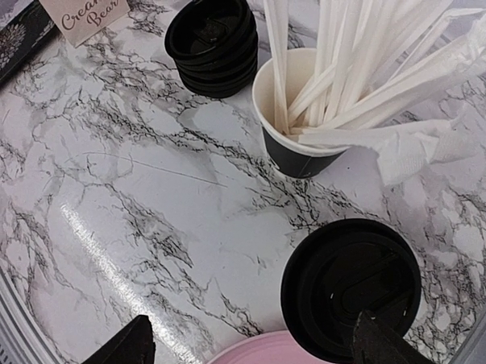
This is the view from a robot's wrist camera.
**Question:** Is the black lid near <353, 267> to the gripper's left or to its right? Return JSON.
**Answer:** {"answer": "right"}

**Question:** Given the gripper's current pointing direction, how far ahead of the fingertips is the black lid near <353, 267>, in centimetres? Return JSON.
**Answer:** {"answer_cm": 4.7}

